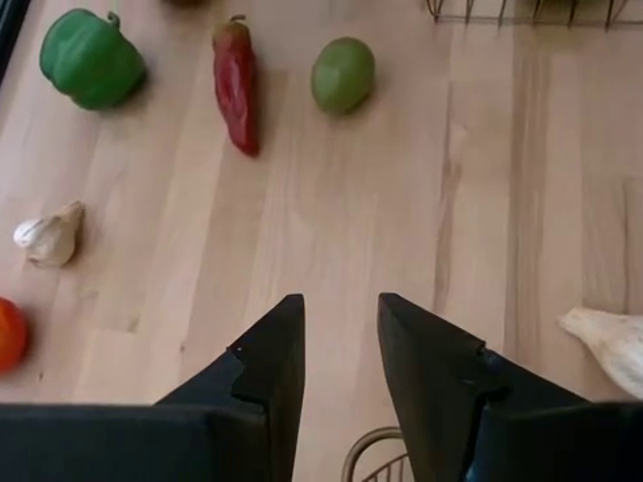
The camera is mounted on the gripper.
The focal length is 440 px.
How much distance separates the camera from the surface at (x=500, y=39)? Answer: 35.8 cm
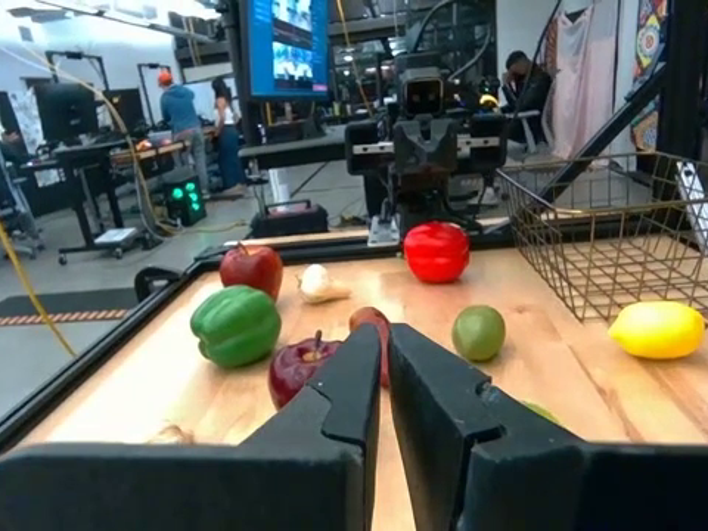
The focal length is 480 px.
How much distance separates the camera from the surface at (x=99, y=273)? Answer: 355.2 cm
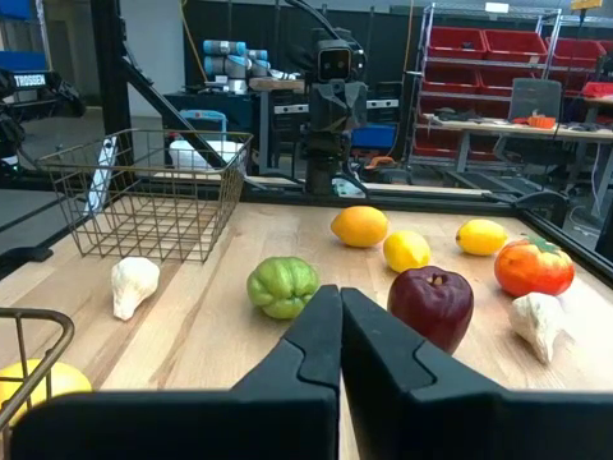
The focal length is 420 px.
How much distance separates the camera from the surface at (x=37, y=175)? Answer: 76.7 cm
